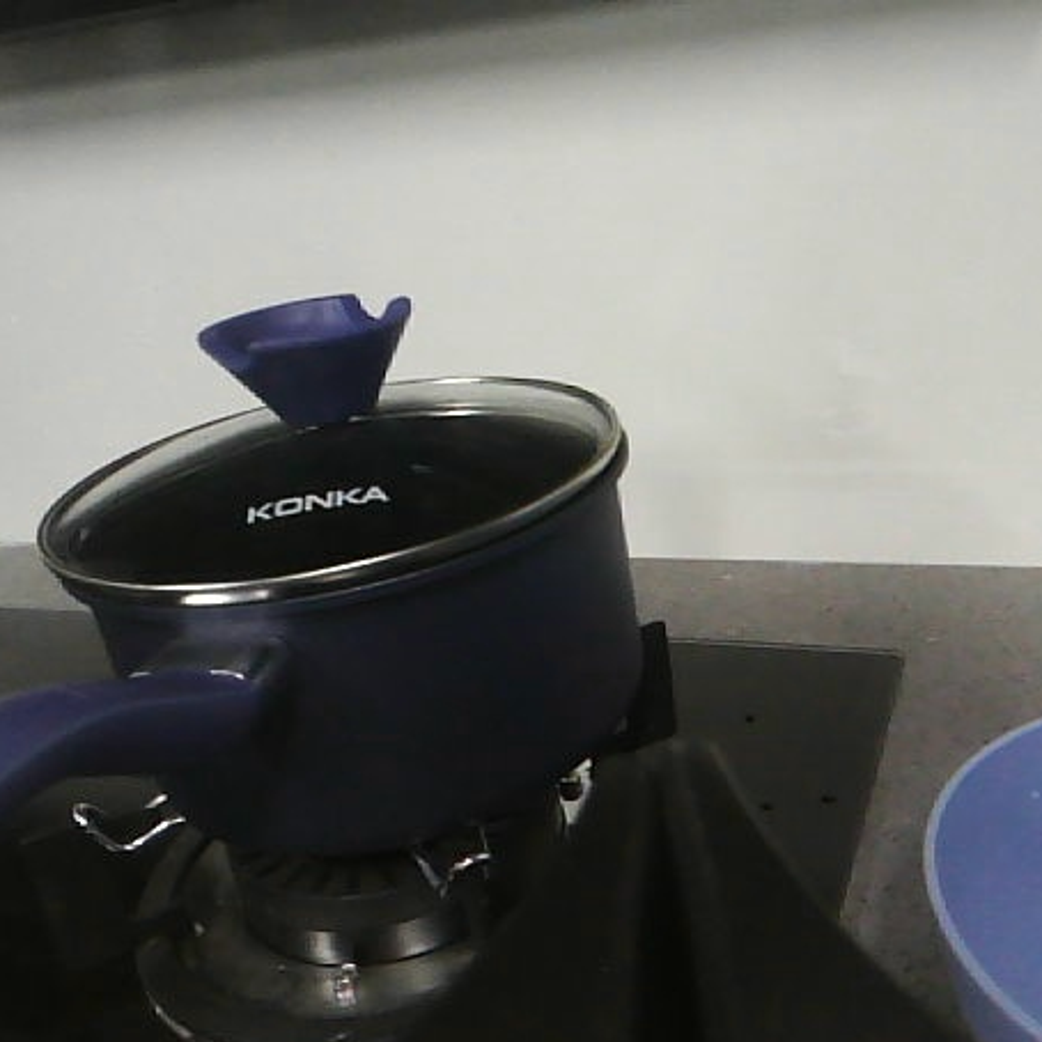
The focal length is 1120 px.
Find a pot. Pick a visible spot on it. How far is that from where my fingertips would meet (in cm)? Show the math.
Where the fingertips would meet: at (669, 831), depth ≈ 11.7 cm
Pot: at (356, 586), depth ≈ 26.4 cm
Forward = object depth - fingertip depth = 26.4 - 11.7 = 14.7 cm
Right of the fingertips ≈ -7.2 cm
Down from the fingertips ≈ -1.8 cm
Distance = √(forward² + right² + down²) = √(14.7² + (-7.2)² + (-1.8)²) = 16.5 cm
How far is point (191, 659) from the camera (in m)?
0.27
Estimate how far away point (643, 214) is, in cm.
56.1
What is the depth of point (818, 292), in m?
0.56
